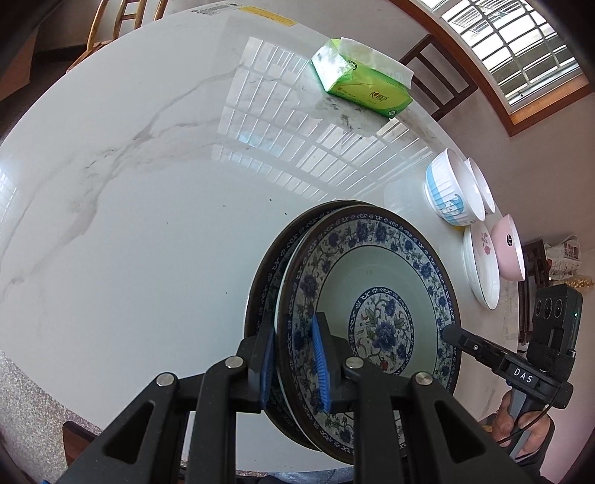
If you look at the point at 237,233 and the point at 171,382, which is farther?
the point at 237,233

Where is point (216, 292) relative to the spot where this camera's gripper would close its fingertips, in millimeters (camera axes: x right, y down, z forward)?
(-48, -13, 5)

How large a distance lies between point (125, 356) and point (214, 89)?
0.776 feet

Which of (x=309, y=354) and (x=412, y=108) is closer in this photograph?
(x=309, y=354)

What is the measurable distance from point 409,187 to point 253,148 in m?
0.207

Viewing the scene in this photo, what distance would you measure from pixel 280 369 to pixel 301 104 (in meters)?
0.252

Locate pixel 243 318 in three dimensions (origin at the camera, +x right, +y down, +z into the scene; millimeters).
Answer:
(-32, 39, 138)

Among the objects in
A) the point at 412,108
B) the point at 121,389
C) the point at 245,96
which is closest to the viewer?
the point at 121,389

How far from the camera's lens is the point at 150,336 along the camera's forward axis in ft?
0.363

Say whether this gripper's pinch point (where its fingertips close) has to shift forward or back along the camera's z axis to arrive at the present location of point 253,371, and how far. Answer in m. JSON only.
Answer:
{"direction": "back", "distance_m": 0.055}

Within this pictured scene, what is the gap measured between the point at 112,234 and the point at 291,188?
0.453 ft

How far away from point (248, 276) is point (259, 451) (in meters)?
0.128

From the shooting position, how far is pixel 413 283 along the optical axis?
191mm

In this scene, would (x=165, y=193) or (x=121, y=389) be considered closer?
(x=121, y=389)

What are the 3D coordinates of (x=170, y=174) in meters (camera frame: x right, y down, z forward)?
(-0.087, -0.059, 0.138)

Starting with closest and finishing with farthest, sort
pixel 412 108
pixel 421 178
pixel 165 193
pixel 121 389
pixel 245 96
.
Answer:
pixel 121 389 → pixel 165 193 → pixel 245 96 → pixel 421 178 → pixel 412 108

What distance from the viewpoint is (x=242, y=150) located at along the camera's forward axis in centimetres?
16.7

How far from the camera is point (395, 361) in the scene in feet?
0.529

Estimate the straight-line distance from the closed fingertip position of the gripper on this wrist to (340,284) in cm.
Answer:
4.3

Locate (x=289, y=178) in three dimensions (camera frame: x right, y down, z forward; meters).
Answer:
(-0.004, -0.064, 0.179)

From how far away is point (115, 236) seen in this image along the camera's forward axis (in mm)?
113

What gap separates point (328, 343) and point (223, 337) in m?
0.069

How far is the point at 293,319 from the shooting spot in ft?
0.373

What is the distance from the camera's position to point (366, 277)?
0.551ft

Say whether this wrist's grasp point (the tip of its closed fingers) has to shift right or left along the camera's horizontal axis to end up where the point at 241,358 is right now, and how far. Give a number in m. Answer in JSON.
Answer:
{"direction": "left", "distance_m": 0.020}

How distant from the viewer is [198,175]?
14.6 centimetres

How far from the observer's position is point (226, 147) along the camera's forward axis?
16.1cm
